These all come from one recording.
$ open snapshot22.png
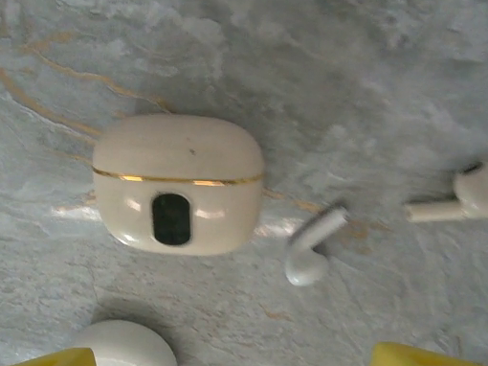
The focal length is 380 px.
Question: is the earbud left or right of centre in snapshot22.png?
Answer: right

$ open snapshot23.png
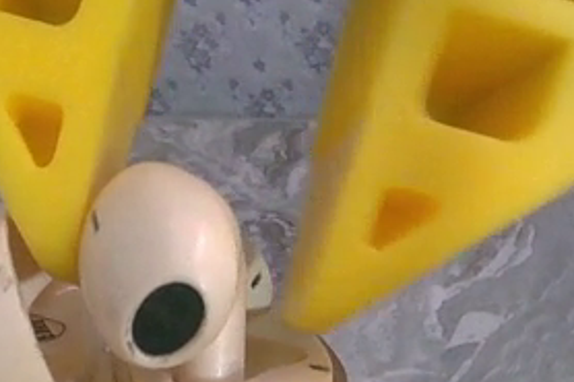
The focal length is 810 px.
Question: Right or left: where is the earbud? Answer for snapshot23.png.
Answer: left

